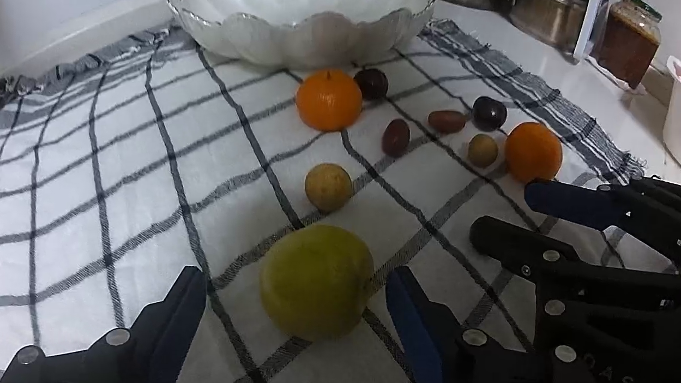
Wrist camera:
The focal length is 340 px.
Teleop here, how wide is the yellow-green fruit at (315, 275) so I can set the jaws?
a) 8.0 cm
b) 4.2 cm
-> b) 4.2 cm
Please give distance of the white scalloped bowl at (306, 22) from the checked cloth at (152, 157).
a) 9.0 cm
b) 14.7 cm
-> b) 14.7 cm
Is the yellow-green fruit at (315, 275) farther from the camera than the checked cloth, or is it the other way around?
a) the checked cloth
b) the yellow-green fruit
-> a) the checked cloth
